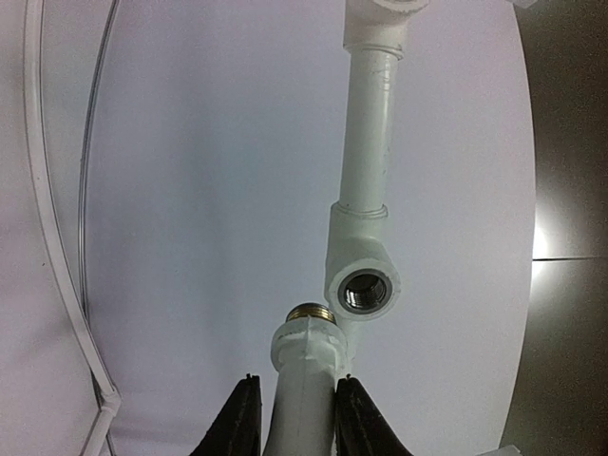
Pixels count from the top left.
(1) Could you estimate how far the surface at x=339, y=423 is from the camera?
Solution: about 0.082 meters
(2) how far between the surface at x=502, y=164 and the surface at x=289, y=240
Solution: about 0.481 meters
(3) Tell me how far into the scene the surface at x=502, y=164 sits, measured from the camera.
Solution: about 0.600 meters
